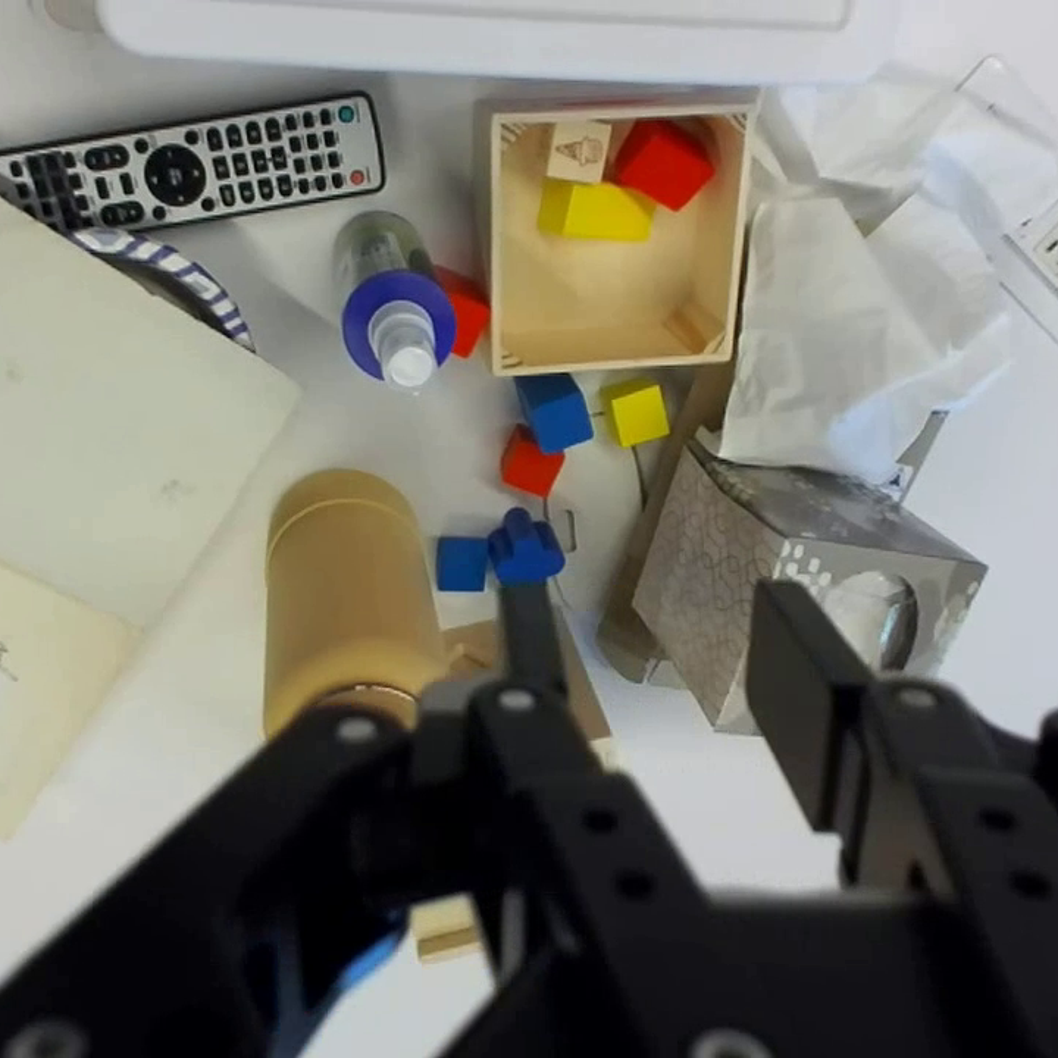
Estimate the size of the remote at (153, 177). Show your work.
Real span: about 18.8 cm
Opposite edges: (10, 201), (381, 140)
Apparent span = sqrt((381 - 10)^2 + (201 - 140)^2) = 376 px
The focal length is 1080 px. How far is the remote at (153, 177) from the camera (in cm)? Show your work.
Depth = focal length * real span / apparent span = 1080 * 18.8 / 376 = 54.0 cm
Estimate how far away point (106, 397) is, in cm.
57.3
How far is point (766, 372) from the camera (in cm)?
58.7
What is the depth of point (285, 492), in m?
0.65
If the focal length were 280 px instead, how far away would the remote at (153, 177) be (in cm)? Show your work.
Depth = focal length * real span / apparent span = 280 * 18.8 / 376 = 14.0 cm
